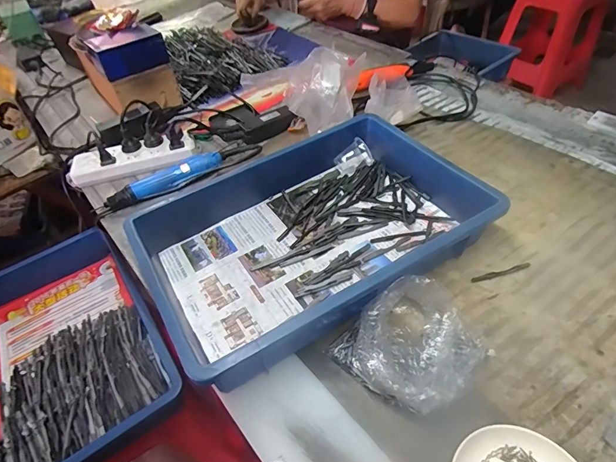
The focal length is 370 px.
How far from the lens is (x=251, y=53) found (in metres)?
0.960

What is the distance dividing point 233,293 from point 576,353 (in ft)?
1.329

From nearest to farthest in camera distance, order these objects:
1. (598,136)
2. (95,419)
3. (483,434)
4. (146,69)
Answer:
(483,434)
(95,419)
(598,136)
(146,69)

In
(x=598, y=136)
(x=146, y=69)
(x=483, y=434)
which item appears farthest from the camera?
(x=146, y=69)

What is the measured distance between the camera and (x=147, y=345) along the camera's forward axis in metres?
0.574

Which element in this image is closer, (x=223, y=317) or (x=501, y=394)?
(x=501, y=394)

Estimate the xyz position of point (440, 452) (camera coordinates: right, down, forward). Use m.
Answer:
(0.124, 0.208, 0.347)

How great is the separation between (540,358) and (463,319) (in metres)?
0.086

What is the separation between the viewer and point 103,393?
525mm

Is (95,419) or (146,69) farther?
(146,69)

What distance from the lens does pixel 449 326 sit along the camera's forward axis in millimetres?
418

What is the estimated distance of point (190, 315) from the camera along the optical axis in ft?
1.544

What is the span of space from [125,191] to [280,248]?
0.976 feet

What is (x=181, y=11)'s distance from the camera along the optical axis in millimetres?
1294

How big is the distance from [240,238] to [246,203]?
0.068 m

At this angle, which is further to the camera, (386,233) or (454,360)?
(386,233)

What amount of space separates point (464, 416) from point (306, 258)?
264 mm

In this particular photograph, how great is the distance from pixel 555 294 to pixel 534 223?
0.126m

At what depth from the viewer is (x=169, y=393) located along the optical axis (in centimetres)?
50.7

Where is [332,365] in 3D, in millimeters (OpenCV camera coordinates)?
(27, 154, 424)

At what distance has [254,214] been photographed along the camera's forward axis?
596 millimetres

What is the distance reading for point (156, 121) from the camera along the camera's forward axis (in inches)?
29.67

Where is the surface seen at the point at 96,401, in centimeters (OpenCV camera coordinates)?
(-30.2, 24.2, 52.0)
